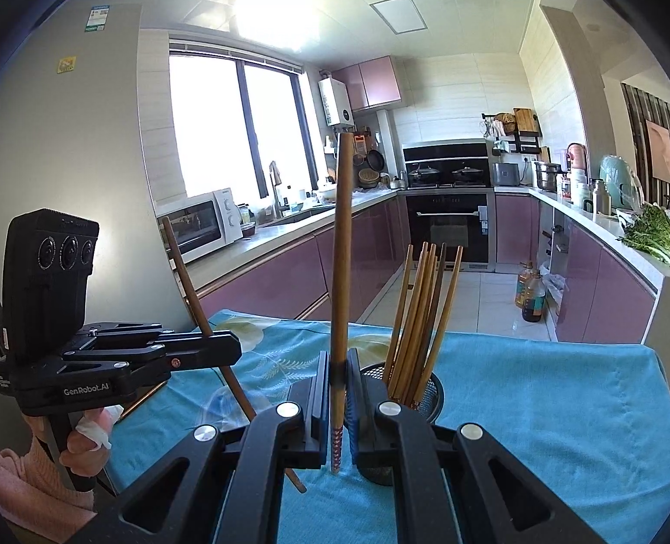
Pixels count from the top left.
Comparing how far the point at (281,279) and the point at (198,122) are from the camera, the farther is the point at (198,122).
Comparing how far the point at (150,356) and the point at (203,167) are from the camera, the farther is the point at (203,167).
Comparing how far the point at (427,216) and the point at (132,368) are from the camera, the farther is the point at (427,216).
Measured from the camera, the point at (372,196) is 2.1 m away.
